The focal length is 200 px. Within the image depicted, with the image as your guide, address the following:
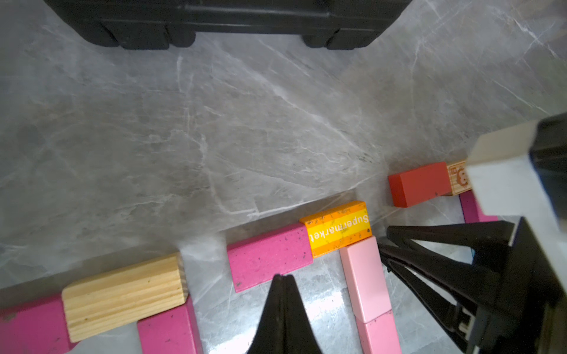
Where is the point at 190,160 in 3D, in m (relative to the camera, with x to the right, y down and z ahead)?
(-0.068, -0.010, 0.148)

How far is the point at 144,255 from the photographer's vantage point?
135 millimetres

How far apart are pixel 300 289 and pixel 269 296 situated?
0.317 feet

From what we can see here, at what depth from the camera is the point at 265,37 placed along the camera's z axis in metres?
0.172

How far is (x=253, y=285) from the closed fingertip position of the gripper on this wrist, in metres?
0.053

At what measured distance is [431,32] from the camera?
0.229m

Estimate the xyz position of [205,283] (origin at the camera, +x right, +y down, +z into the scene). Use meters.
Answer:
(-0.056, 0.074, 0.144)

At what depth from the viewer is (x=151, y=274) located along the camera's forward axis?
0.404ft

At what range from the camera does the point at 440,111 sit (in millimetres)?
223

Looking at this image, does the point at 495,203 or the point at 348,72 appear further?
the point at 348,72

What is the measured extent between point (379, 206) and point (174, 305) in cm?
18.2

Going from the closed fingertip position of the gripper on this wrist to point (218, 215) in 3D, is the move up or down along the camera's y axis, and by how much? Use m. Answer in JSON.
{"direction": "up", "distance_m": 0.021}

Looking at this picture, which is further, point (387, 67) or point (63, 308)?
point (387, 67)

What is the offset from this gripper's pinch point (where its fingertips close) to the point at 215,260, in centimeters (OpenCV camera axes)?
(-4.9, 0.9, 5.2)

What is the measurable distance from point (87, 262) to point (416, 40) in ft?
1.146

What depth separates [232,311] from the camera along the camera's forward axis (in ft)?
0.485

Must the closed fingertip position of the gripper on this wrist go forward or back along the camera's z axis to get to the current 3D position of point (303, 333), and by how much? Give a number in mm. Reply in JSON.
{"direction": "back", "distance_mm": 34}

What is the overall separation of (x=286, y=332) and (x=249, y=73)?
16.5 centimetres

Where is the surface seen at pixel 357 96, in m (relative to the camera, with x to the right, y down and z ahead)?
(0.074, -0.072, 0.194)

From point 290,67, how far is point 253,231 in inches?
5.35

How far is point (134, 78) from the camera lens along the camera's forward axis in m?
0.142

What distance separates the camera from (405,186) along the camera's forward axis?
0.602 ft

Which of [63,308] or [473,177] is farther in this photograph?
[63,308]

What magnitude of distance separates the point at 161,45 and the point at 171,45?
0.015 meters

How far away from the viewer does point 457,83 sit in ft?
0.768

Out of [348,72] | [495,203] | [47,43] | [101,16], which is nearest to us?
[495,203]

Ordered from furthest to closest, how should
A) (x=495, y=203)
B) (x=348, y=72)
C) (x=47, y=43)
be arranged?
1. (x=348, y=72)
2. (x=47, y=43)
3. (x=495, y=203)
